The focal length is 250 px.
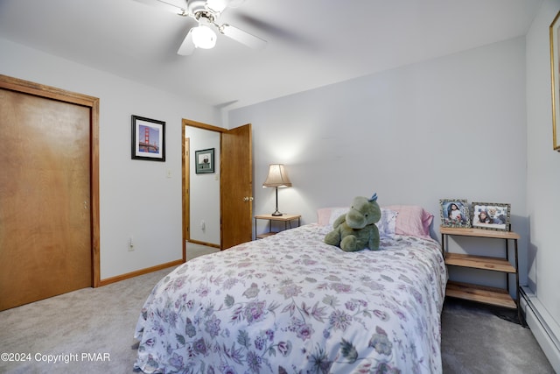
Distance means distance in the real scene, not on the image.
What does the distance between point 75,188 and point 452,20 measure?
3.72 m

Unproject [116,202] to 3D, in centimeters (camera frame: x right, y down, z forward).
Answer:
(-184, 18, 283)

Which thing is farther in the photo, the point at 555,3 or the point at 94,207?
the point at 94,207

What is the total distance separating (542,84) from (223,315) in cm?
258

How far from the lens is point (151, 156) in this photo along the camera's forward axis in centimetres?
314

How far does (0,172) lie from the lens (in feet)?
7.07

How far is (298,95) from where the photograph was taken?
3.38 meters

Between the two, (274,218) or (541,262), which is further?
(274,218)

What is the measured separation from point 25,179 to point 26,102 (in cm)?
70

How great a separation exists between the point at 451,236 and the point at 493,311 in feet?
2.16

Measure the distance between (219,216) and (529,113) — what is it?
4.05 metres

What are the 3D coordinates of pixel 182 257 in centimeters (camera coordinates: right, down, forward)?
(-135, 97, 349)

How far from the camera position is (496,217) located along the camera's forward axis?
6.95 feet

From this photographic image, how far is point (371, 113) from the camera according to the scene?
284 cm

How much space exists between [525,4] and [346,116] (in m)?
1.61

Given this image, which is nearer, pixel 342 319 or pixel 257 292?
pixel 342 319

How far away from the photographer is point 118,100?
286cm

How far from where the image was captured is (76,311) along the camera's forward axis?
2.15 meters

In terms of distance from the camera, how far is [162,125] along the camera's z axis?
128 inches

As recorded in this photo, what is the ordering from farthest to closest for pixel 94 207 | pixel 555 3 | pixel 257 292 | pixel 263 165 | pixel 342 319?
pixel 263 165
pixel 94 207
pixel 555 3
pixel 257 292
pixel 342 319

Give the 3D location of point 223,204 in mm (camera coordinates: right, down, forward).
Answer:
(-903, 280, 4016)

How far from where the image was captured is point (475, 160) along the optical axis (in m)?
2.29

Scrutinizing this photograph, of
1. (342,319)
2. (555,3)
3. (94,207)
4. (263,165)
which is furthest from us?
(263,165)
